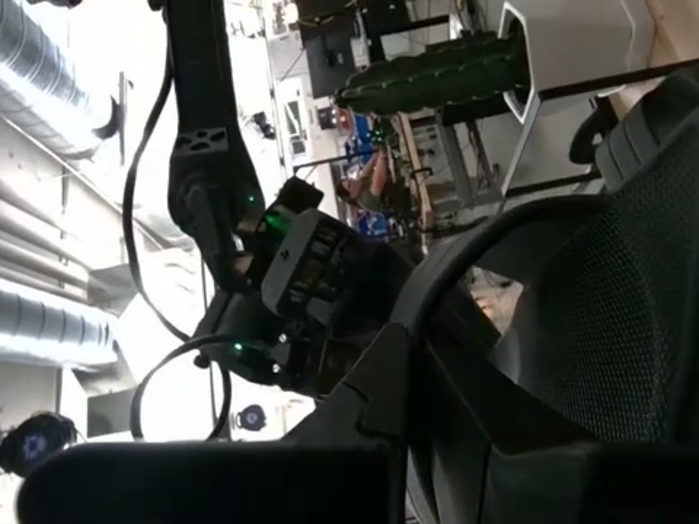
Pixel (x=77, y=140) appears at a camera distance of 266cm.
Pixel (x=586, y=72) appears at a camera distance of 50cm.
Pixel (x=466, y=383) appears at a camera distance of 7cm.
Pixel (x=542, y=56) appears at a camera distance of 50cm.
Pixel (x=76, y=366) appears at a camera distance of 236cm.
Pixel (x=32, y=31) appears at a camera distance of 214cm.
